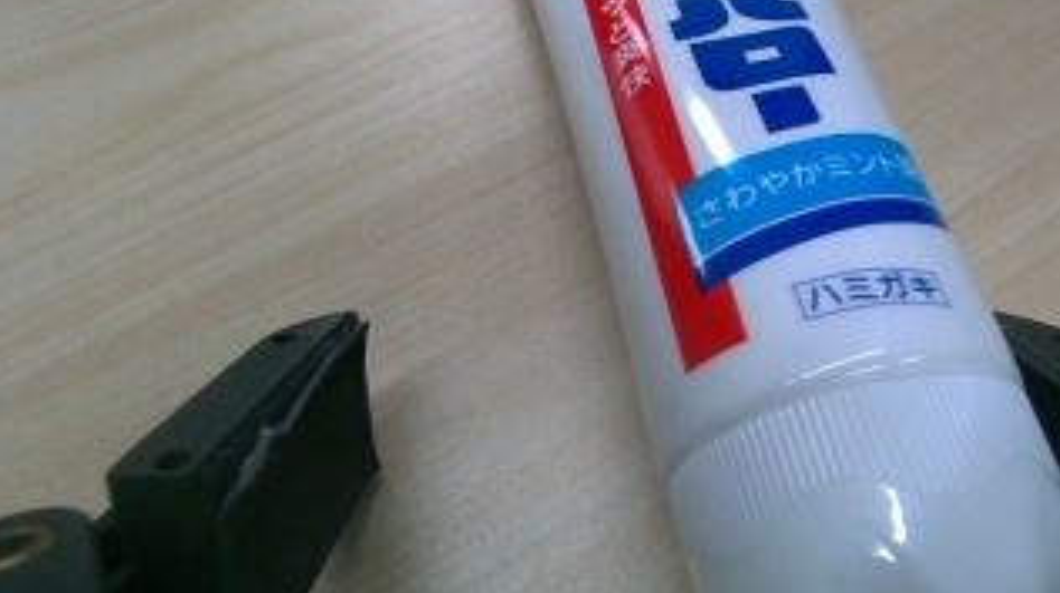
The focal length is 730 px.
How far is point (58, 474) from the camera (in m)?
0.104
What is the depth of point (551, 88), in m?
0.139
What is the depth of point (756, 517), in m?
0.070
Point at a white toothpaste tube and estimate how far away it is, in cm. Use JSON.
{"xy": [900, 577], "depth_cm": 5.7}
